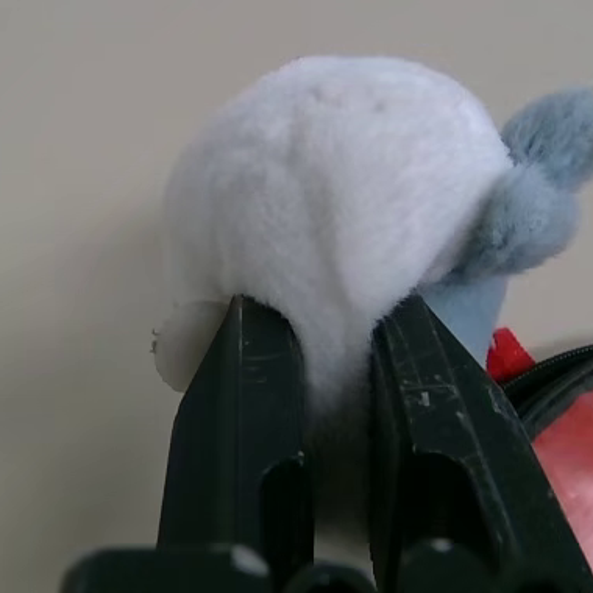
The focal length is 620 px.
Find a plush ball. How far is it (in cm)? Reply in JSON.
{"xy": [333, 194], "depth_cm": 7.6}
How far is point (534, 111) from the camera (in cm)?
9.1
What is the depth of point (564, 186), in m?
0.087
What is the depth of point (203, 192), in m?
0.088
